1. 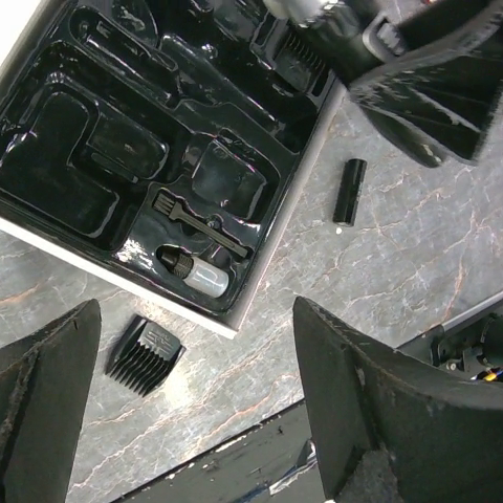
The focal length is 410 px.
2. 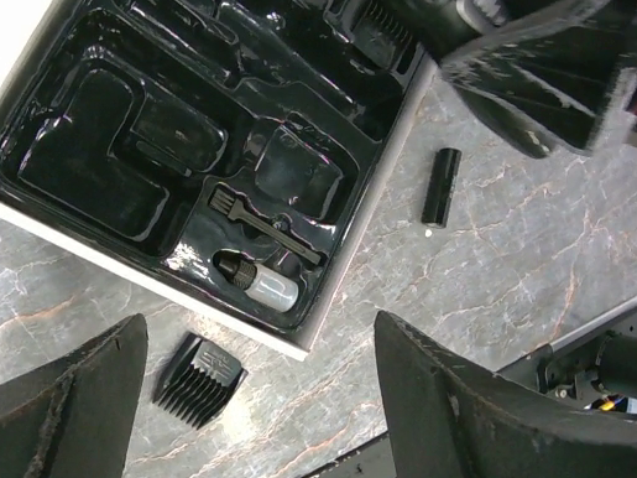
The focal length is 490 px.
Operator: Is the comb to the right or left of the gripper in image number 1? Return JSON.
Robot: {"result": "left"}
